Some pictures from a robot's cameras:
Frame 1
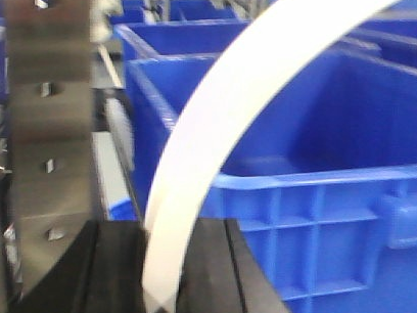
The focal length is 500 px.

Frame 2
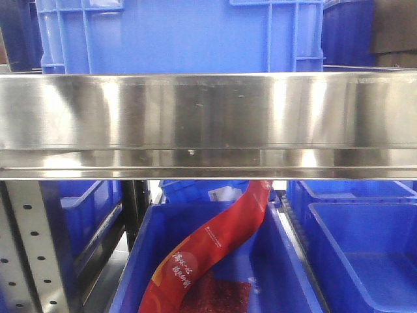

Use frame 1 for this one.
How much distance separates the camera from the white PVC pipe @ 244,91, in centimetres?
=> Approximately 9.4 centimeters
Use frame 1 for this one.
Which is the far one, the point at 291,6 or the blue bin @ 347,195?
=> The blue bin @ 347,195
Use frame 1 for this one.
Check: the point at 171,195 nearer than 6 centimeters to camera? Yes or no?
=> No
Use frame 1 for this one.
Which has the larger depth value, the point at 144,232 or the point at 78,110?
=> The point at 78,110
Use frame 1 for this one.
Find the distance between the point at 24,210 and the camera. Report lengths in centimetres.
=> Approximately 28.2 centimeters
